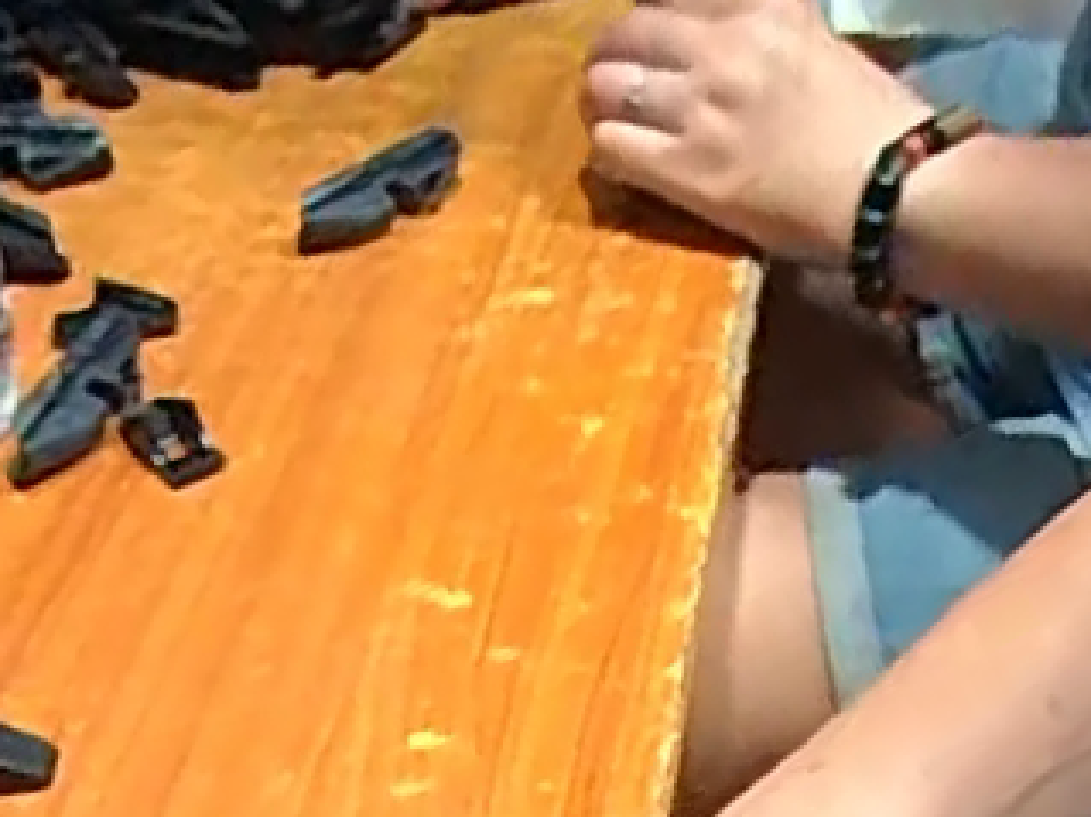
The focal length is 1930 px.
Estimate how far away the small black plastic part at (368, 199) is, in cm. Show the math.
Opposite edges: (296, 236), (462, 152)
Real size: about 6.5 cm
Size in the image = sqrt((462 - 296)^2 + (236 - 152)^2) = 186 px
Distance = focal length * real size / size in the image = 1930 * 6.5 / 186 = 67.4 cm
